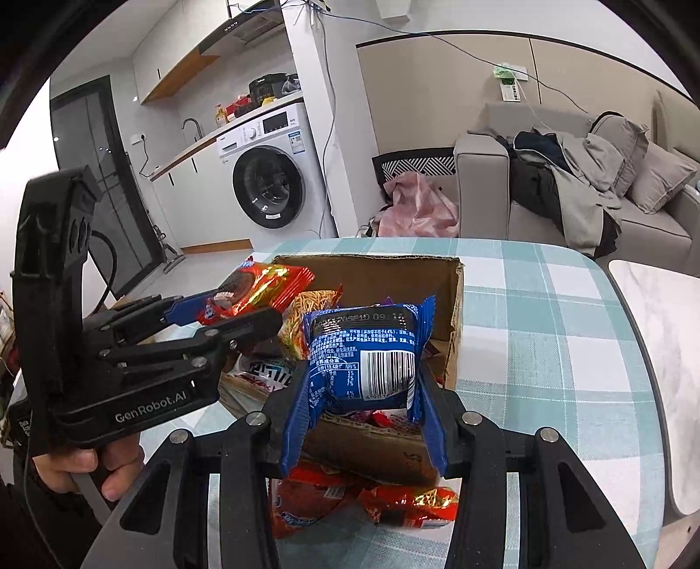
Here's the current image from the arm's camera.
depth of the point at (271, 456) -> Estimated at 6.3 centimetres.
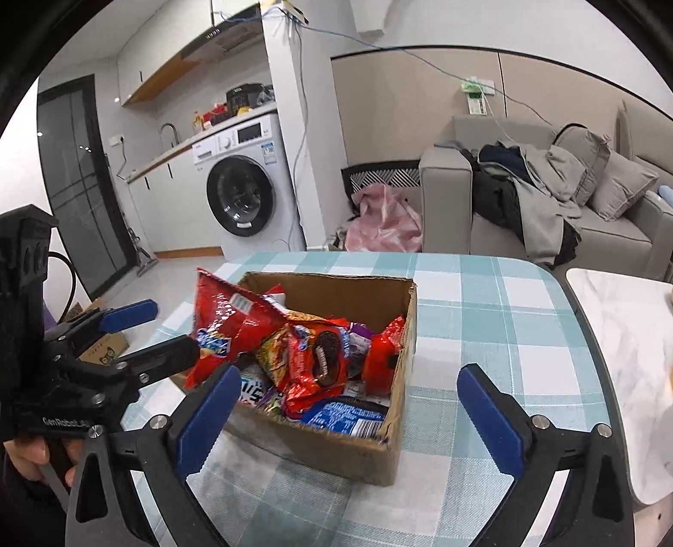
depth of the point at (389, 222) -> Estimated at 150.9 centimetres.
